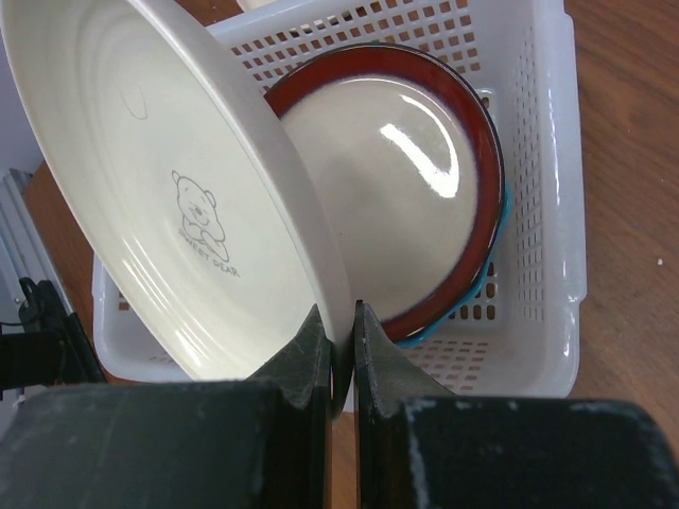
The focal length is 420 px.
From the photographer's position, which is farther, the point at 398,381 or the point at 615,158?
the point at 615,158

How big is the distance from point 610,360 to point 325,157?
235mm

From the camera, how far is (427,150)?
262mm

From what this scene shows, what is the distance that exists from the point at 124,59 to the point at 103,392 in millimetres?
161

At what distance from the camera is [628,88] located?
28.1 cm

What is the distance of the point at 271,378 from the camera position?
81mm

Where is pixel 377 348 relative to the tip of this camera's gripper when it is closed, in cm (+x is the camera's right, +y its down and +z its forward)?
(0.8, 0.3, -5.1)

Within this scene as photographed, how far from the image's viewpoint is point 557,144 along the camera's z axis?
0.200 metres

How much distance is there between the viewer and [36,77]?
17.2 centimetres

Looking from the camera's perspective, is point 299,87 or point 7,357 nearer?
point 299,87

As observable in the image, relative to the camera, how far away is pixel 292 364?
89 mm

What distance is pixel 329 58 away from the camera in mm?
285

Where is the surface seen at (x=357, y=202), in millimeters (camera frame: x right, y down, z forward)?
(6, -40, 281)

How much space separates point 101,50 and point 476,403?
188 millimetres

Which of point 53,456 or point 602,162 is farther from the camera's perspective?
point 602,162

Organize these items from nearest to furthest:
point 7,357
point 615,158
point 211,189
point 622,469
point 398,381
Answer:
point 622,469 < point 398,381 < point 211,189 < point 615,158 < point 7,357

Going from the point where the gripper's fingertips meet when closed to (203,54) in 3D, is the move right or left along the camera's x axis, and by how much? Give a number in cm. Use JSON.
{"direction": "left", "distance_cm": 3.1}

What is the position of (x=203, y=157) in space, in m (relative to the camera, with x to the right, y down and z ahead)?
(-0.056, -0.040, 0.162)

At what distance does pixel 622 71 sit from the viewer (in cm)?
28.3

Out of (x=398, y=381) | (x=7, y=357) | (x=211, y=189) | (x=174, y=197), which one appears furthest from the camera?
(x=7, y=357)

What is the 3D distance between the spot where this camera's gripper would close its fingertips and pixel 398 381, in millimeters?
71

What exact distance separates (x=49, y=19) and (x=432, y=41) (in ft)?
0.736

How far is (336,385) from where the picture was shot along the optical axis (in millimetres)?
110

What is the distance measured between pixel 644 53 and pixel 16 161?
75.2 centimetres

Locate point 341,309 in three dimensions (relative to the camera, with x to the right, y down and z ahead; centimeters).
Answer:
(-0.2, 1.3, 11.0)

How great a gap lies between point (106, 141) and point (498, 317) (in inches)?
10.33

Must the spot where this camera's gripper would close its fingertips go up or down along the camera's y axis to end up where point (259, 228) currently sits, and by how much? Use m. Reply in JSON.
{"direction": "up", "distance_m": 0.030}
